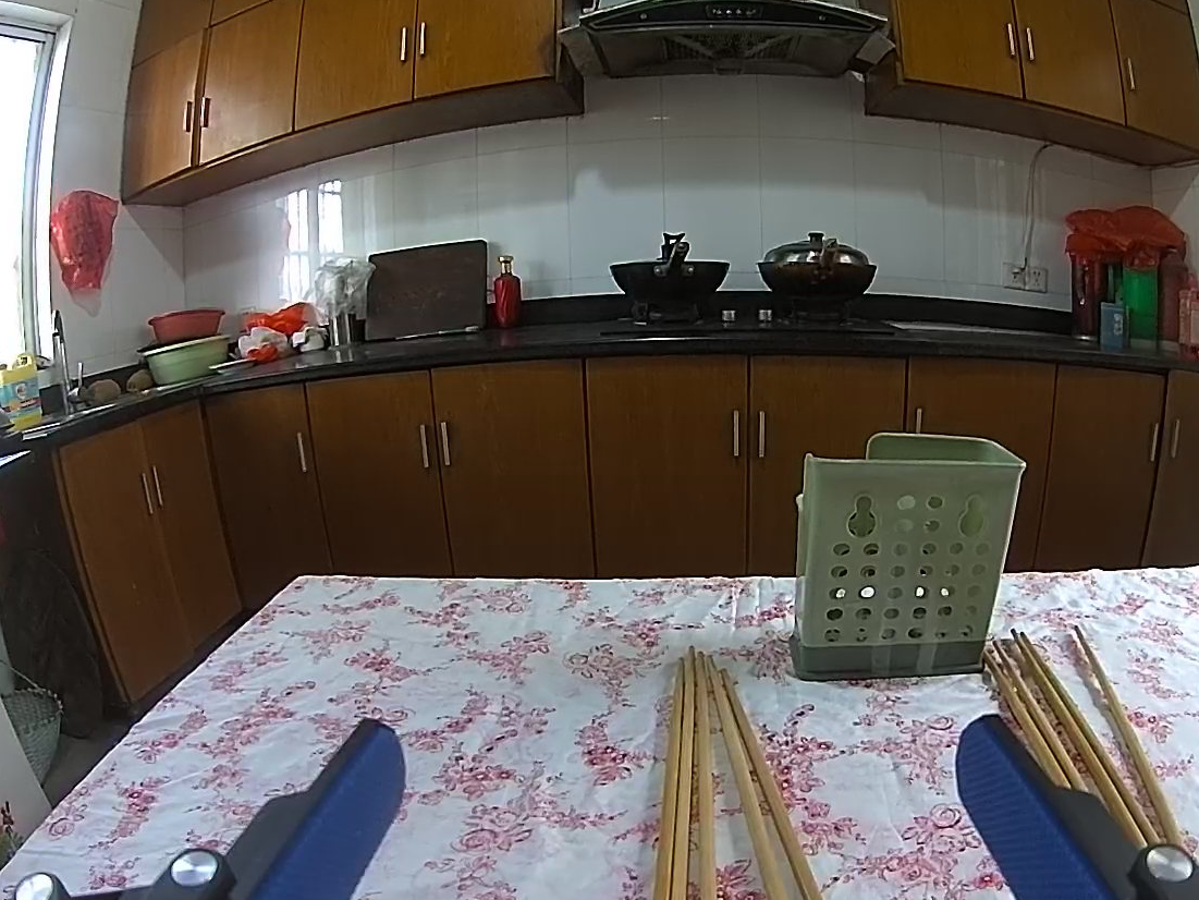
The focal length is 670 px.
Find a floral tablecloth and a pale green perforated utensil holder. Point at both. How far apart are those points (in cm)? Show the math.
Floral tablecloth: at (492, 703), depth ≈ 38.1 cm
Pale green perforated utensil holder: at (908, 558), depth ≈ 37.9 cm
Offset across the image ≈ 26.1 cm
Depth offset = 38.1 − 37.9 = 0.2 cm
Straight-line distance = √(offset across the image² + depth offset²) = √(26.1² + 0.2²) = 26.1 cm
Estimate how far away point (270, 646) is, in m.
0.434
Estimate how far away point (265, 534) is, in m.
1.648
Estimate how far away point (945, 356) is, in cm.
146.0
